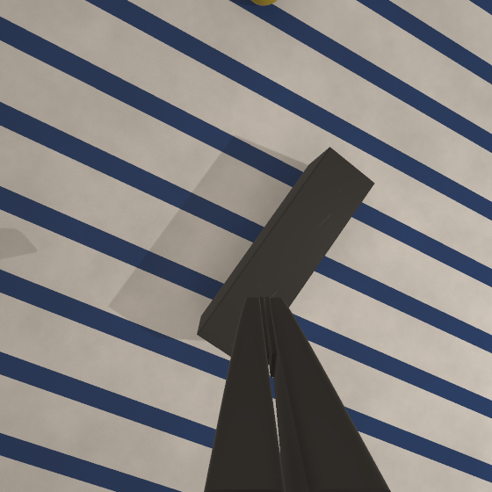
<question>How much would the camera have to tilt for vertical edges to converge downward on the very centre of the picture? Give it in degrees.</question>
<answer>7</answer>
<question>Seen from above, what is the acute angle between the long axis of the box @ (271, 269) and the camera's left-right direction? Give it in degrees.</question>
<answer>54</answer>
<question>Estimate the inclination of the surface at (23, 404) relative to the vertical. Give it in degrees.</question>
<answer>90</answer>
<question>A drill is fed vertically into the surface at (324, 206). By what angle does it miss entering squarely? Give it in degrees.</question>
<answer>0</answer>
